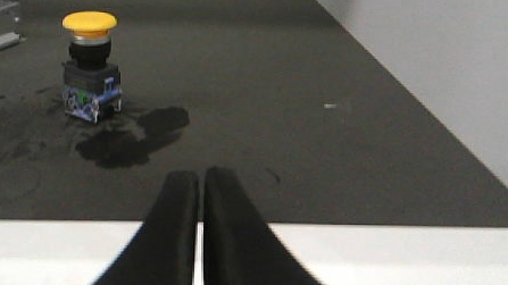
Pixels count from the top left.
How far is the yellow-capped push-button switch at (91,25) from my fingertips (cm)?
30 cm
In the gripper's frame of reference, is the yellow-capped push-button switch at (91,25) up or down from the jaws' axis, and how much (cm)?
down 4 cm
